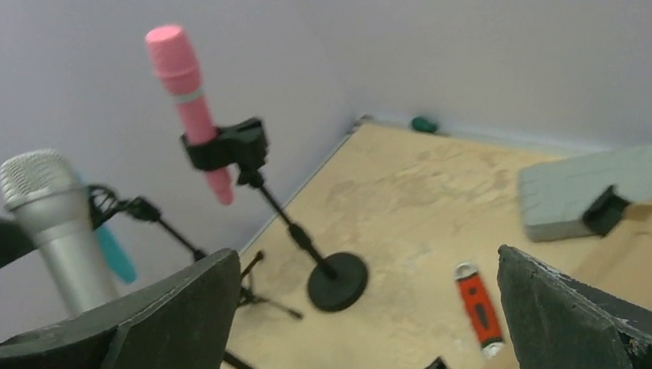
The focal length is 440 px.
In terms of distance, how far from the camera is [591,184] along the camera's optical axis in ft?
1.825

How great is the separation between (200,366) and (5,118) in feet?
2.367

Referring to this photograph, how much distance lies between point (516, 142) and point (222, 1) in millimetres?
595

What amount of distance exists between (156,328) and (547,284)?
88 mm

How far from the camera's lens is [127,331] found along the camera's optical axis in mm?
81

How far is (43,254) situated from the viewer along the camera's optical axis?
326mm

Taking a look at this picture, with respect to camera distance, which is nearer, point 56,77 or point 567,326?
point 567,326

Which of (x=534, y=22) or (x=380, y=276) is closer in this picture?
(x=534, y=22)

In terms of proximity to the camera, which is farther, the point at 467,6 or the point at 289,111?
the point at 289,111

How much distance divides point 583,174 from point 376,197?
1.187 feet

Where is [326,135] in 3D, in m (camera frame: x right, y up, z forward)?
(0.003, 0.118, 1.048)

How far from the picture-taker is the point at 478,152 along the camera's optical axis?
30.42 inches

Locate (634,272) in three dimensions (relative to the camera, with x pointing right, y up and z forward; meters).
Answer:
(0.227, -0.065, 0.294)

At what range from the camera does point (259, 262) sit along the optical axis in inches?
33.52

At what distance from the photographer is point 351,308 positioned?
0.669 meters

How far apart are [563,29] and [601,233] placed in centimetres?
30.3

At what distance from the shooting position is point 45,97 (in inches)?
27.33

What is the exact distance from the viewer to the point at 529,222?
566 millimetres

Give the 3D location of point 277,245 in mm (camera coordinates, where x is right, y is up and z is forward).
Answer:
(-93, -121, 862)

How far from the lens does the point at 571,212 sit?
0.543 meters

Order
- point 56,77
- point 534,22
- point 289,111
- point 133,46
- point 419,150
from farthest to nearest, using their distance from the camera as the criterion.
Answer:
1. point 289,111
2. point 419,150
3. point 133,46
4. point 56,77
5. point 534,22

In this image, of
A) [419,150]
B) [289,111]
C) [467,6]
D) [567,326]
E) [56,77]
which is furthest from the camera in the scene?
[289,111]

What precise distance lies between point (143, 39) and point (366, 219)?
1.599ft
